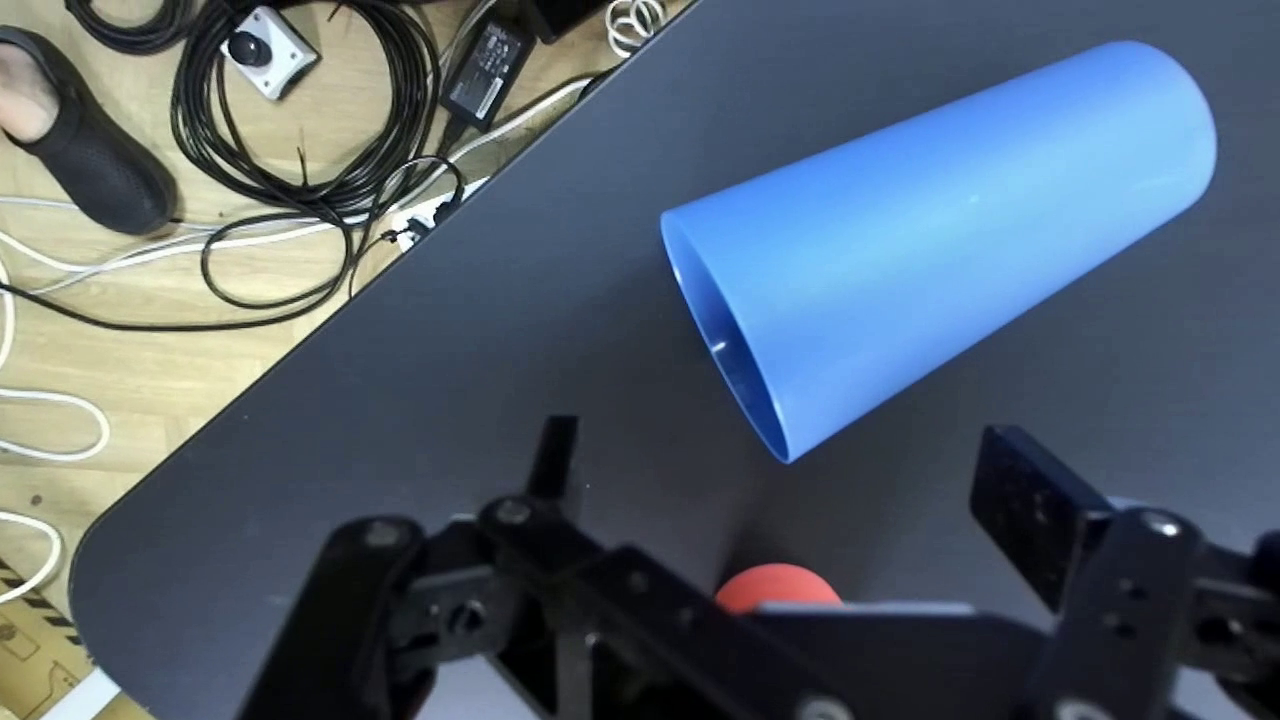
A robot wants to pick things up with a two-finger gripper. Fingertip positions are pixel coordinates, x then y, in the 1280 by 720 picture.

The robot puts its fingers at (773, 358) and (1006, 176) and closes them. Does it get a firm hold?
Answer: No

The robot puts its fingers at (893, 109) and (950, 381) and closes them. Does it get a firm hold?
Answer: Yes

